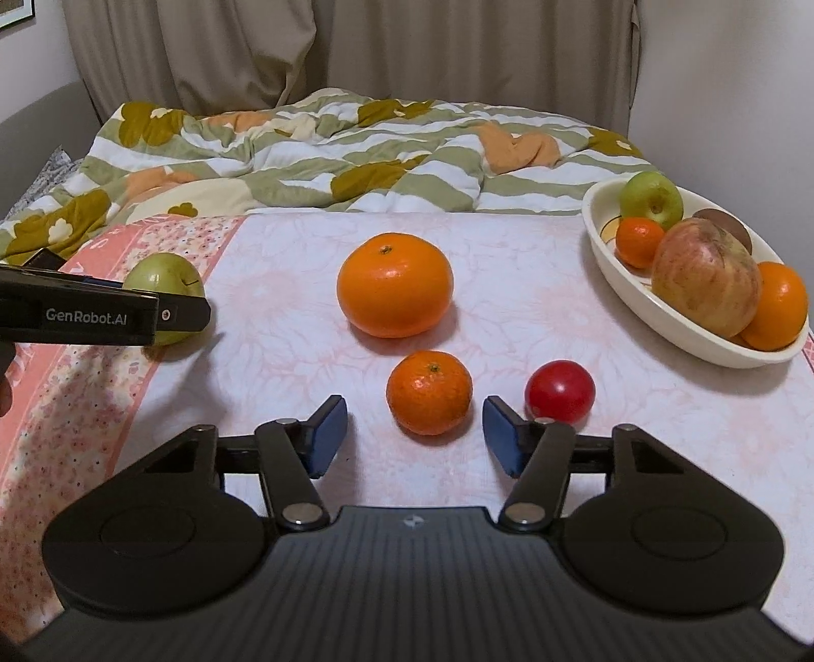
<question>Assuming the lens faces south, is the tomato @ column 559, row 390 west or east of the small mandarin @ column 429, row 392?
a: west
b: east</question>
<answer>a: west</answer>
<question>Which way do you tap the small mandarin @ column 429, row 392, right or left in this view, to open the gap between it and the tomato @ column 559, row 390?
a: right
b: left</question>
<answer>b: left</answer>
